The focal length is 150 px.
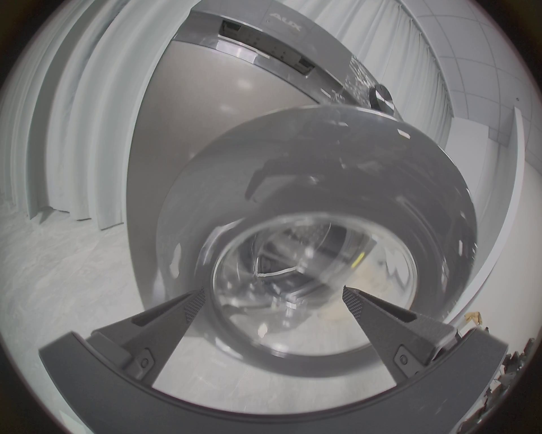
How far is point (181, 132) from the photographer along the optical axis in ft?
0.437

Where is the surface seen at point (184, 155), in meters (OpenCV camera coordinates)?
(-0.099, -0.071, 0.147)

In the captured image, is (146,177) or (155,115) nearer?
(155,115)

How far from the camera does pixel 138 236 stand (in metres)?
0.173

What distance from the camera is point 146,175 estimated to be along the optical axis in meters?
0.142

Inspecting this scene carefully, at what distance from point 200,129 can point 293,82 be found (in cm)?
12.2

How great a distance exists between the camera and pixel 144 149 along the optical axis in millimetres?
128

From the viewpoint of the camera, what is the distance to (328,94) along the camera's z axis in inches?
5.76

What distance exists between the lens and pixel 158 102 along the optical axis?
0.108m

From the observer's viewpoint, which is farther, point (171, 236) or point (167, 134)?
point (171, 236)

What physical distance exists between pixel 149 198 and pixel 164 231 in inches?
1.91

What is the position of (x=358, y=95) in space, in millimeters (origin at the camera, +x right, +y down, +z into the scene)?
(125, -171, 148)

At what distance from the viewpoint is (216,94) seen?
12.3 cm

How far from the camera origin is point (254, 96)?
0.134 m

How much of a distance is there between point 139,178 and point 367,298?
24.7 centimetres

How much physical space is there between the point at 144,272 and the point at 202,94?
29.3cm

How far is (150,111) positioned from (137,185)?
9.2 cm

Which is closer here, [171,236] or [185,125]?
[185,125]

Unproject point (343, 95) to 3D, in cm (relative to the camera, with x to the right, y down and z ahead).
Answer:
(10.0, -16.4, 14.8)

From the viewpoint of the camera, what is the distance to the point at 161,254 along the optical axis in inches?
6.82

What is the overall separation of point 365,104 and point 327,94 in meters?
0.068
